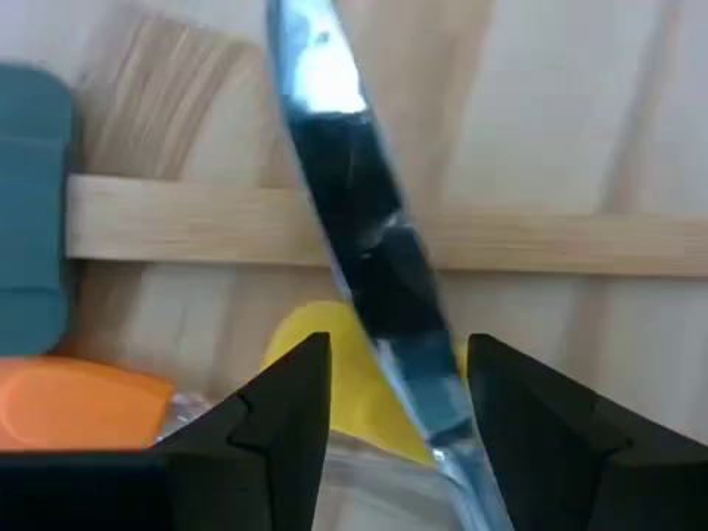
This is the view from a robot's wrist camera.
The estimated depth of the metal blade seen at (362, 235) from the camera is 9.6 cm.
Checking pixel (247, 404) against pixel (223, 140), the one with less depth is pixel (247, 404).
Seen from the camera, pixel (370, 309) lies at a depth of 10.0 cm.
Looking through the camera, pixel (373, 360) is about 11.2 cm away.
Pixel (61, 130) has a depth from the camera of 9.9 cm.
The range from the camera to pixel (651, 347) is 13.1 cm.
The scene depth at pixel (459, 179) is 11.8 cm.
